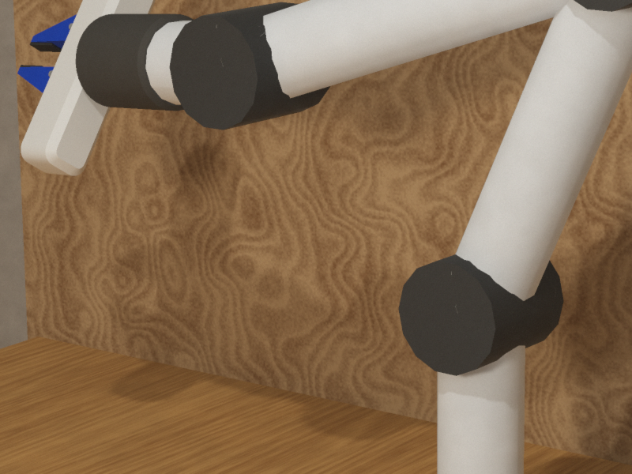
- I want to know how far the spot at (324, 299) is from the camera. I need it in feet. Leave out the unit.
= 5.1
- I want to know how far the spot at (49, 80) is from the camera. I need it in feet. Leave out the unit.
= 4.5
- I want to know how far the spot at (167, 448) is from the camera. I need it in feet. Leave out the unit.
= 4.9
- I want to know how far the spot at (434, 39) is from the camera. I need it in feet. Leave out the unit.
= 3.9
